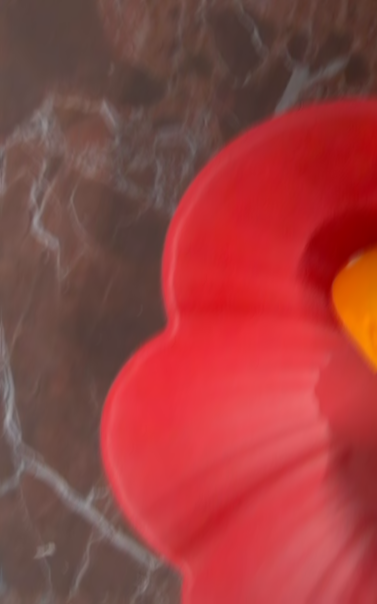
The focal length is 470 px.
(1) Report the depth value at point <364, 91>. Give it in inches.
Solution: 5.8 in.
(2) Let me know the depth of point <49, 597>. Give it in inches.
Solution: 11.0 in.
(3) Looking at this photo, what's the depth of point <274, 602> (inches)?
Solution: 7.3 in.
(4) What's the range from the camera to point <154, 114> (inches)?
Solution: 6.8 in.
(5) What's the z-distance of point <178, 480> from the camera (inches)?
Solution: 6.7 in.
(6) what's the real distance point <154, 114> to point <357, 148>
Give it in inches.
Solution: 3.3 in.
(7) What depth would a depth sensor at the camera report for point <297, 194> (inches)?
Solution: 5.1 in.
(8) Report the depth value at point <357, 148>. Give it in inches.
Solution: 4.6 in.
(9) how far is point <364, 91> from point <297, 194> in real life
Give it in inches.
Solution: 2.1 in.
